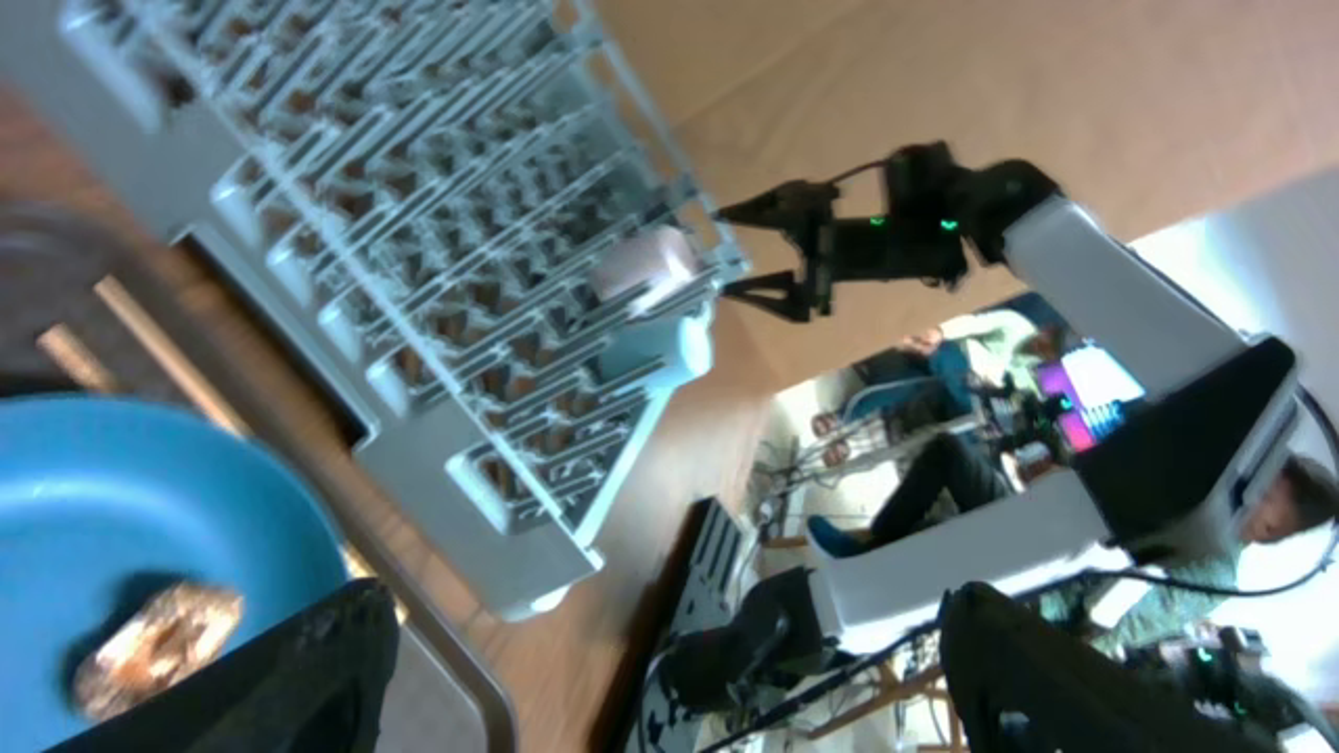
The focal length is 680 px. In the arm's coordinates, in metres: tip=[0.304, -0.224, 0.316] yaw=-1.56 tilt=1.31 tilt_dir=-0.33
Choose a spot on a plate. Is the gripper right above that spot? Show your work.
Plate: pixel (151, 500)
Going straight down, the gripper lands: below the picture
Offset right in the picture ≈ -0.006 m
Offset up in the picture ≈ 0.120 m
Picture right, in the arm's axes = (cos(yaw), sin(yaw)) = (cos(-1.56), sin(-1.56)) = (0.011, -1.000)
Picture up, in the arm's axes = (-sin(yaw), cos(yaw)) = (1.000, 0.011)
Move = offset right · picture right + offset up · picture up = -0.006 · (0.011, -1.000) + 0.120 · (1.000, 0.011) = (0.120, 0.007) m
Target = tip + move = (0.304, -0.224) + (0.120, 0.007) = (0.424, -0.217) m
Length of the move = √(0.120² + 0.007²) = 0.120 m
Lined up (within 0.02 m)? 0.120 ≥ 0.02, so no
